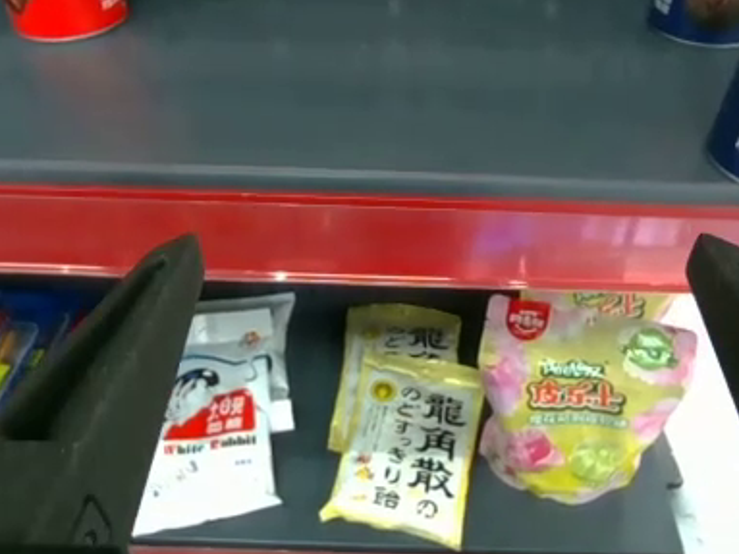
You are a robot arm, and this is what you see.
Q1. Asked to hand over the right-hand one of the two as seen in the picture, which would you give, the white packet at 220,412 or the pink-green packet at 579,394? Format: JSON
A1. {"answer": "the pink-green packet"}

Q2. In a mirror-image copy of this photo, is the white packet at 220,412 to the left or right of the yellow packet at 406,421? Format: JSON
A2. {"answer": "right"}

